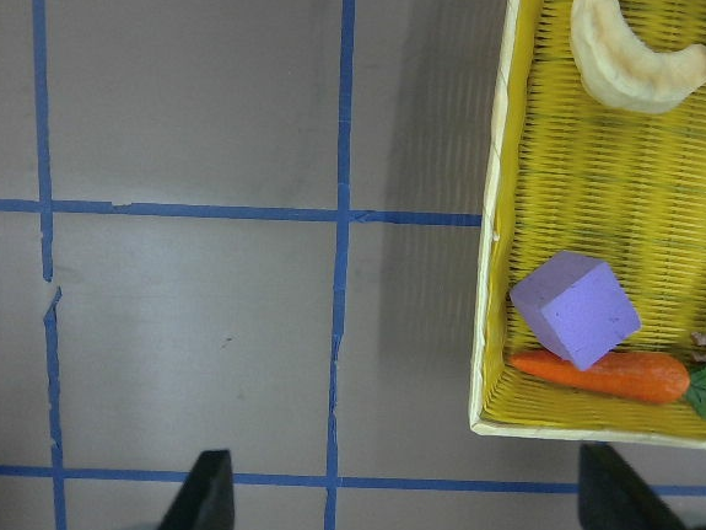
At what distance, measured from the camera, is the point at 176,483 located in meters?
0.531

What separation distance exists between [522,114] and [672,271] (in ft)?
0.613

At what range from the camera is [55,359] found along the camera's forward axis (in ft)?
1.670

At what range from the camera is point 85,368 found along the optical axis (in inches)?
20.10

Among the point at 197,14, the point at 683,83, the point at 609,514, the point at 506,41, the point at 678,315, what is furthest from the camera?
the point at 678,315

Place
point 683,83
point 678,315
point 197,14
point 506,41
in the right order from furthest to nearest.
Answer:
point 678,315, point 197,14, point 683,83, point 506,41

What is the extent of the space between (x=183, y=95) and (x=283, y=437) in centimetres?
30.9

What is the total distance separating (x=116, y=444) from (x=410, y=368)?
0.277 metres

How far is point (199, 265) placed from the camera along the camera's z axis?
1.610ft

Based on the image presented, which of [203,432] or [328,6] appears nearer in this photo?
[328,6]

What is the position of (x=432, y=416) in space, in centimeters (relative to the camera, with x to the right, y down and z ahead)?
(7.2, 13.6, 51.6)

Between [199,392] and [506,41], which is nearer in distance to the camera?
[506,41]

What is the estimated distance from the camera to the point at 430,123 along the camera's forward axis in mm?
466

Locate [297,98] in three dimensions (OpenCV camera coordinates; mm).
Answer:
(-45, -135, 463)

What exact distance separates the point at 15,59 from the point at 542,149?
0.434 meters

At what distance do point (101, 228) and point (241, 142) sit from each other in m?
0.141

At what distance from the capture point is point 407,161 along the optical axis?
47.2cm

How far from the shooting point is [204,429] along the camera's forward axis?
0.520 meters

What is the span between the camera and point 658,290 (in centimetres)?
48.2

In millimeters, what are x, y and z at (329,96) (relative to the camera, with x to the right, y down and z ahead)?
(-19, -137, 463)

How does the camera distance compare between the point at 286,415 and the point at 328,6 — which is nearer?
the point at 328,6

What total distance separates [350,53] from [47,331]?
0.354m

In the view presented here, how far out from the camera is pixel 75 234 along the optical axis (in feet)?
1.598
